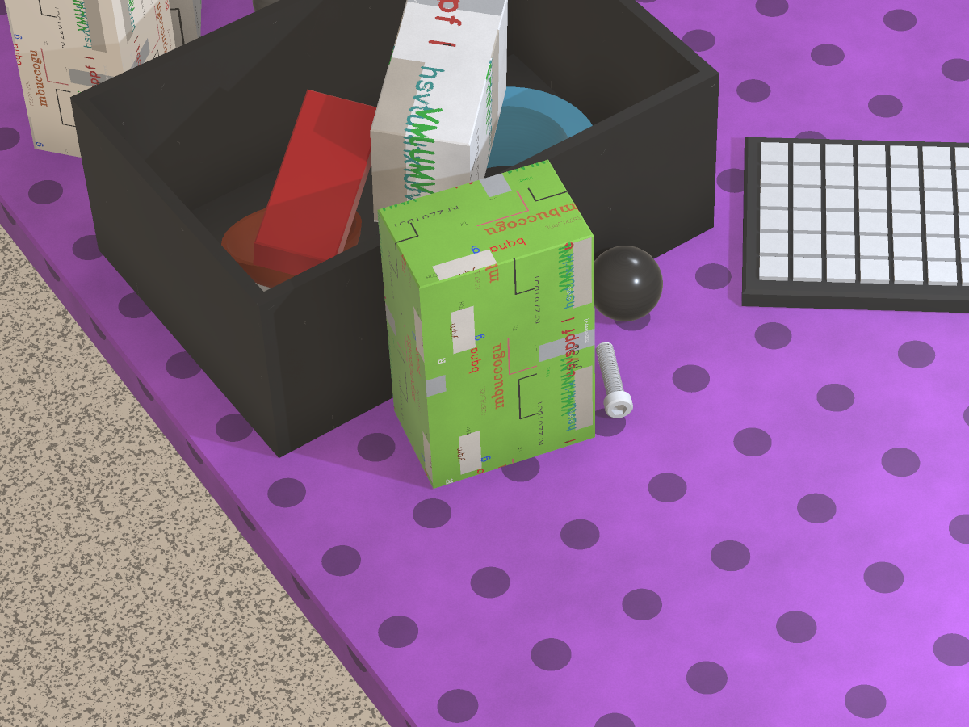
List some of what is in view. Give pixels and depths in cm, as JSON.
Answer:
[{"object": "box", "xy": [490, 321], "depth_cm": 146.8}, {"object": "block", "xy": [316, 185], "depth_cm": 156.0}]

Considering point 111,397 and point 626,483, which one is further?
point 111,397

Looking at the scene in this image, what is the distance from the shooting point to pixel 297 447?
5.146ft

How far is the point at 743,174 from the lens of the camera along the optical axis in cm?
170.4

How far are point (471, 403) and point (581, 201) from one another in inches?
5.80

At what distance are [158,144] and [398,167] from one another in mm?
160

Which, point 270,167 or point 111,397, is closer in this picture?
point 270,167

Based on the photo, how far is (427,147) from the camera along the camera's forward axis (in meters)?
1.55

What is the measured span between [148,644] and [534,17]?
0.83 m

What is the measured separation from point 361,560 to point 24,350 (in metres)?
1.14

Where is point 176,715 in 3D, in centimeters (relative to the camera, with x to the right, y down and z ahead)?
(-24.9, 28.4, 231.3)

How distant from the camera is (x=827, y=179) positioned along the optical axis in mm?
1674

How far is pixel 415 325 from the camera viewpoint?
4.805 ft

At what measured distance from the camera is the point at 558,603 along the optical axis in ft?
4.89

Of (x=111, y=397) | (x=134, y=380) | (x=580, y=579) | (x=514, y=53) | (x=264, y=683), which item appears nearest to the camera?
(x=580, y=579)

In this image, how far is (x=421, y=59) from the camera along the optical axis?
62.02 inches

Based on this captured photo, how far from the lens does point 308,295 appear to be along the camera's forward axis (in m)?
1.49

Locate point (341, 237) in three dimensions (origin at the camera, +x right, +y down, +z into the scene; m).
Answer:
(-0.077, -0.068, 1.544)
